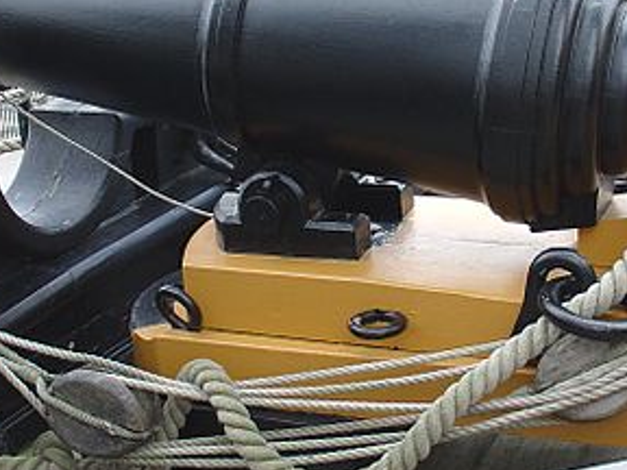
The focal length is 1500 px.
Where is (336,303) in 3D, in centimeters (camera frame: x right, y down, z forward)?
(3, 8, 169)

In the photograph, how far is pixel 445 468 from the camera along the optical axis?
182cm

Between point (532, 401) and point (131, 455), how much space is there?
47 cm

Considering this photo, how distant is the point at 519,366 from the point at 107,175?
2.81 feet

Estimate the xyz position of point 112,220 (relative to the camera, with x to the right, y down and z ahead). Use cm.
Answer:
(-30, -2, 221)

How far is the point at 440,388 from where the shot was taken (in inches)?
64.3

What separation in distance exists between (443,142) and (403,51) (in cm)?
10

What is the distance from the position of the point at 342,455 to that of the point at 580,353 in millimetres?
276

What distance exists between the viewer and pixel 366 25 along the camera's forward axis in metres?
1.58

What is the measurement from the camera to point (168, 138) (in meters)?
2.37

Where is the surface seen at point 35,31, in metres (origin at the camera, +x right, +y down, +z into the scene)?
(-0.33, -0.24, 1.80)

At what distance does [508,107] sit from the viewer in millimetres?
1503

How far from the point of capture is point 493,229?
1813mm

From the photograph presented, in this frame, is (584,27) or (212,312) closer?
(584,27)

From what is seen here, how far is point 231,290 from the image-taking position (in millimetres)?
1738

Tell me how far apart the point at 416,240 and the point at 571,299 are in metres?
0.27

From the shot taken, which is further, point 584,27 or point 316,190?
point 316,190

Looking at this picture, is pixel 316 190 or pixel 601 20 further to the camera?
pixel 316 190

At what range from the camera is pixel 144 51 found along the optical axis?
1.73 metres

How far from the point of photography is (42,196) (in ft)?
7.12

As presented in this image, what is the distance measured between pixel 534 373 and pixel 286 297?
0.30 meters
